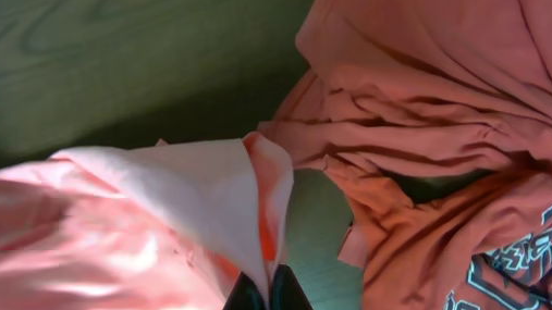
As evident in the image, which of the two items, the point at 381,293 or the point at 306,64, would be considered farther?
the point at 306,64

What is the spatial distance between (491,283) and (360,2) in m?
0.30

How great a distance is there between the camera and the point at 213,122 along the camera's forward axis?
39.8cm

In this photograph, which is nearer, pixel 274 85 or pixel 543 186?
pixel 543 186

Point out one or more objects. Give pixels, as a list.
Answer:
- pink fabric (138, 233)

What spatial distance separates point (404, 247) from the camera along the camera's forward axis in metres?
0.33

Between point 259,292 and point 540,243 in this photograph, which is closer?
point 259,292

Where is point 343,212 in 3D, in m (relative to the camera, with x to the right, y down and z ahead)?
(0.069, 0.059, 0.362)

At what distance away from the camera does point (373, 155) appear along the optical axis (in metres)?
0.34

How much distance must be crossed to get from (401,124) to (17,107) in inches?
18.47

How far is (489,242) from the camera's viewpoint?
311mm

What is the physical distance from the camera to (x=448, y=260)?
1.011ft

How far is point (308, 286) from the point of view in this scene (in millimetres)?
360

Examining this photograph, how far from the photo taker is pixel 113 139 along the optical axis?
41.7 centimetres

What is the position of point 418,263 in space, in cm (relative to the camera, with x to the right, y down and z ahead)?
(12.8, 9.8, 31.7)

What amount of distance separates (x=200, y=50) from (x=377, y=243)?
28.5cm

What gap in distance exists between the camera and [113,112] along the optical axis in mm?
422

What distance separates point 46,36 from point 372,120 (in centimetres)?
42.4
